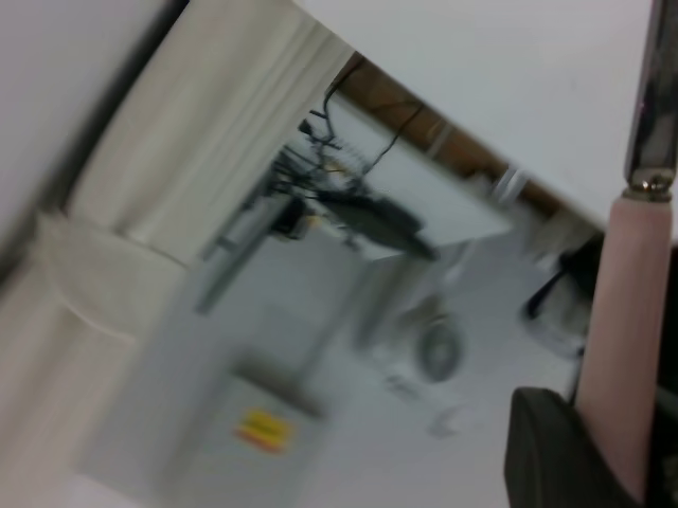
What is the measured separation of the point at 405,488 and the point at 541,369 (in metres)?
0.983

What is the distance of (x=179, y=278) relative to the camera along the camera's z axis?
81.1 cm

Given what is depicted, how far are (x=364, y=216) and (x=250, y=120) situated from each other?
42.07 inches

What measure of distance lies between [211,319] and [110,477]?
94.6cm

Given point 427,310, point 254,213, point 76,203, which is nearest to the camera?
point 76,203

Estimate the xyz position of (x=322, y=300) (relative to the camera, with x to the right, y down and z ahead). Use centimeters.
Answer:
(-5.8, 20.9, 329.9)

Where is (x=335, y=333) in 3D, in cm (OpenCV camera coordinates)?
(0.8, 38.5, 332.2)

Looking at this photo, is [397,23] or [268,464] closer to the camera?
[397,23]

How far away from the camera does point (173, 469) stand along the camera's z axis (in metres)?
3.296

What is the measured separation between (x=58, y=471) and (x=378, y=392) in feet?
8.779

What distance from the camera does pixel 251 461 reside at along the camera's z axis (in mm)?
3327

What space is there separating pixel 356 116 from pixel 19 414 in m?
0.755

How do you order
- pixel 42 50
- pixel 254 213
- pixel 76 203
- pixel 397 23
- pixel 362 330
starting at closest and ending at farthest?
pixel 42 50 < pixel 397 23 < pixel 76 203 < pixel 254 213 < pixel 362 330

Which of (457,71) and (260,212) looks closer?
(457,71)

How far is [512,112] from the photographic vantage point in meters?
0.651

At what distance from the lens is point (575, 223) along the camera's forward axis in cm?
248.5

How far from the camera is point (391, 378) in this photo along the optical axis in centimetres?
334.9

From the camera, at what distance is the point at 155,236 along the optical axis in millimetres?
760

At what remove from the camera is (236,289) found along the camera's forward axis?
325.7cm

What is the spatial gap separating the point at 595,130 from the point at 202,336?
9.384 ft

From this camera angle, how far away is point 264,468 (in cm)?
333.6

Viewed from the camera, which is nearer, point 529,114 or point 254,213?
point 529,114

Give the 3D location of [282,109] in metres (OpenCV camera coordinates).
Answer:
(-0.065, -0.189, 0.810)
